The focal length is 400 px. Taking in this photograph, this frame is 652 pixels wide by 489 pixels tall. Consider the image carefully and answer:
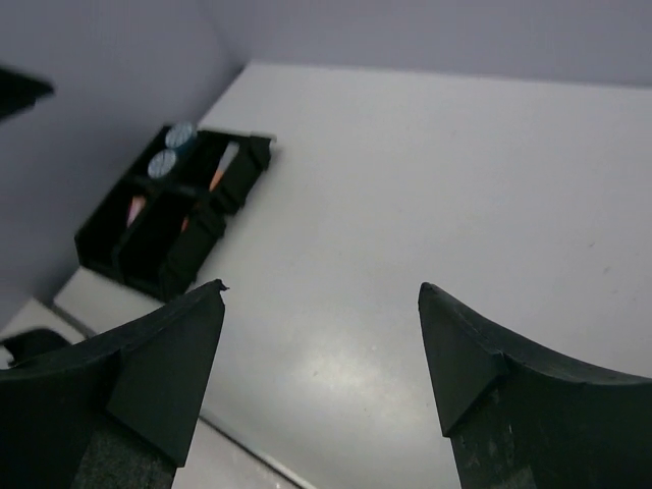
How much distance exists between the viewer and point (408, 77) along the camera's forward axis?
0.773 meters

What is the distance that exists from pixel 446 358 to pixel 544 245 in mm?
468

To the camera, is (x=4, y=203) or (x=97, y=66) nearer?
(x=4, y=203)

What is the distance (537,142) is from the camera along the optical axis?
0.602m

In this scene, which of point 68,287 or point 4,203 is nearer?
point 4,203

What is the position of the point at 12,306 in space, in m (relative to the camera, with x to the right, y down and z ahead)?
(-0.597, 0.119, 0.732)

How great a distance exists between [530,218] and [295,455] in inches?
16.87

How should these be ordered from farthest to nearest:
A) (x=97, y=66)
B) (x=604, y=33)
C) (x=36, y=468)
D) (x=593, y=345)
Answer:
(x=97, y=66)
(x=604, y=33)
(x=593, y=345)
(x=36, y=468)

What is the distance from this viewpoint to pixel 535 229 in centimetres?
52.9

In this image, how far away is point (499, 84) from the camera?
2.265ft

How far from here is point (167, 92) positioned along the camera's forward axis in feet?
2.895

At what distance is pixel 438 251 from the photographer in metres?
0.557

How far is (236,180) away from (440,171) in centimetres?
34.3

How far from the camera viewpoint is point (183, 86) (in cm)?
91.3

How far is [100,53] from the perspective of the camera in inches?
29.45

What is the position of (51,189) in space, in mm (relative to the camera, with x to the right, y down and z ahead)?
(-528, -96, 736)

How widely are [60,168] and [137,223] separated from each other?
0.727 ft

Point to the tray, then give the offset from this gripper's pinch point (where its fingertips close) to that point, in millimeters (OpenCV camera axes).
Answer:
(168, 209), offset (-291, -77, 561)
